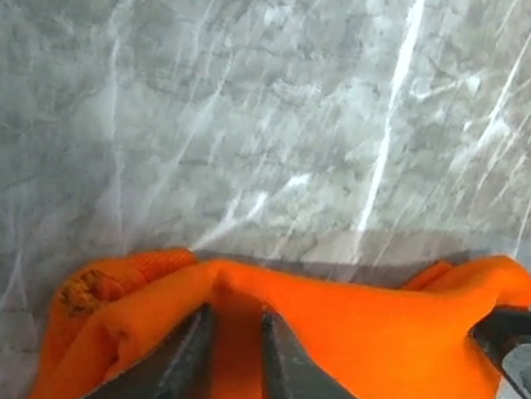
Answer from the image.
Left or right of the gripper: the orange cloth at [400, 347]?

It's right for the orange cloth at [400, 347].

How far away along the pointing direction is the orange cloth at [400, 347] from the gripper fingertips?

Looks like 0.016 metres.

